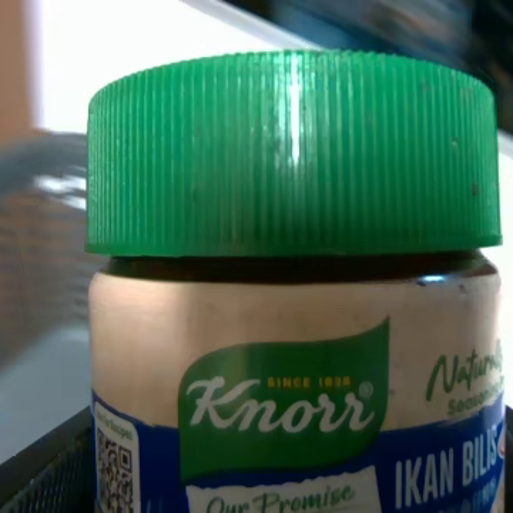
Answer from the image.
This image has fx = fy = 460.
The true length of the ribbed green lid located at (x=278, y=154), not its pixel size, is 6.4 cm.
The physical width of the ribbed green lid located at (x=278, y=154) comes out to 2.6 cm.
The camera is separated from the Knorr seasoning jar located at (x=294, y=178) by 5.9 cm.
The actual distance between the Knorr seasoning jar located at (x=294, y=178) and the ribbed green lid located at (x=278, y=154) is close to 0.4 cm.
